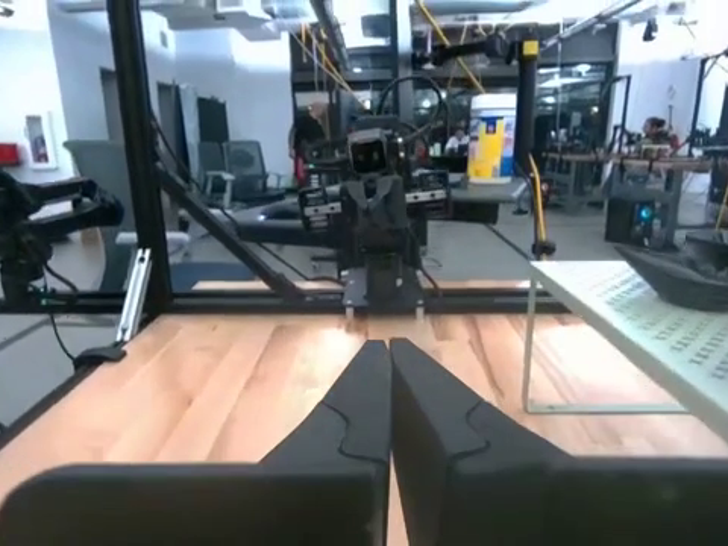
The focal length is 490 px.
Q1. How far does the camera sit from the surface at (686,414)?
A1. 0.481 meters.

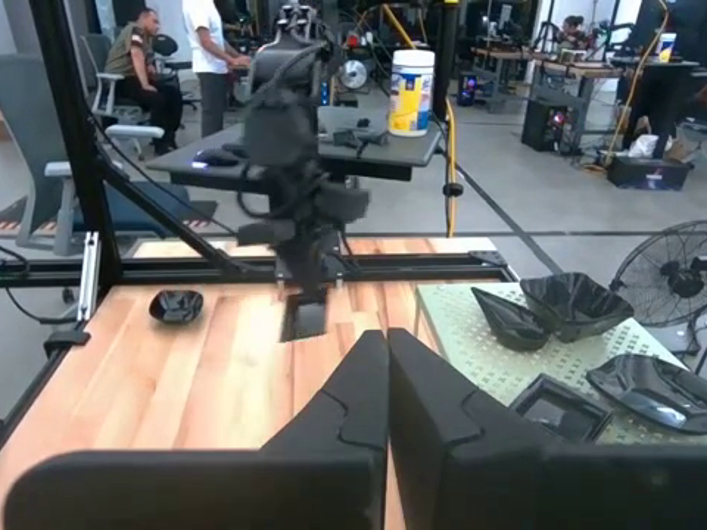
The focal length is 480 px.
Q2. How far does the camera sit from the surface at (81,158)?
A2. 0.717 meters.

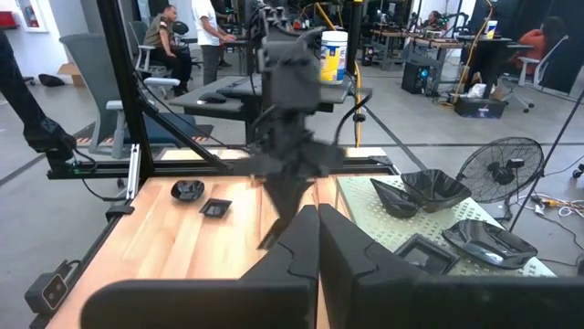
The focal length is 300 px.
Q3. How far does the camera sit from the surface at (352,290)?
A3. 0.065 meters.

